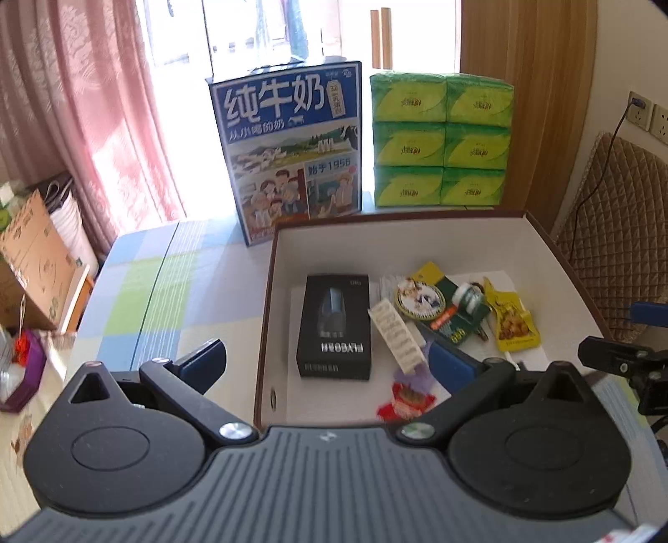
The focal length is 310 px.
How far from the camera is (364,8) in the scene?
731 millimetres

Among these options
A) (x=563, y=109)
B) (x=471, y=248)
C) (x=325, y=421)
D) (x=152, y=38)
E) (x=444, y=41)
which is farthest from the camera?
(x=152, y=38)

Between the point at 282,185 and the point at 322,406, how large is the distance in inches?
13.19

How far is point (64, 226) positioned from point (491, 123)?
155.3 cm

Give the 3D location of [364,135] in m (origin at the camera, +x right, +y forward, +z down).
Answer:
(0.066, 0.528, -0.239)

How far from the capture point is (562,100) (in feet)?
1.85

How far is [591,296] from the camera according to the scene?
66.6cm

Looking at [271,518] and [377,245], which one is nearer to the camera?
[271,518]

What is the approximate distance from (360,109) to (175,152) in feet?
3.67

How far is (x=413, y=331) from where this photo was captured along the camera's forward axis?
360 millimetres

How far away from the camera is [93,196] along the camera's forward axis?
1.18 m

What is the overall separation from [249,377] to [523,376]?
329 mm

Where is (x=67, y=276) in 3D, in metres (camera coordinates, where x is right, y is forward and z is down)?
(-1.104, 0.972, 0.041)

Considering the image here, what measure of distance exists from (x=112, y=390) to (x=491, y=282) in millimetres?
442

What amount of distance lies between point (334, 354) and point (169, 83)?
1.39m

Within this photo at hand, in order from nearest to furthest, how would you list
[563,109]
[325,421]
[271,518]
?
[271,518] → [325,421] → [563,109]

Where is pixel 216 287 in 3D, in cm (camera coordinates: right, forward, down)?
(-17.6, 46.5, 3.3)

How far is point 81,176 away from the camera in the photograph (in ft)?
3.59

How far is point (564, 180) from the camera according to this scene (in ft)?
2.48

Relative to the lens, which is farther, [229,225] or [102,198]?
[102,198]

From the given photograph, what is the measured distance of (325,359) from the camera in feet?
1.04

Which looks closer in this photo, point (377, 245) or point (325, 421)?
point (325, 421)

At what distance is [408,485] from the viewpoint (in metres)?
0.04
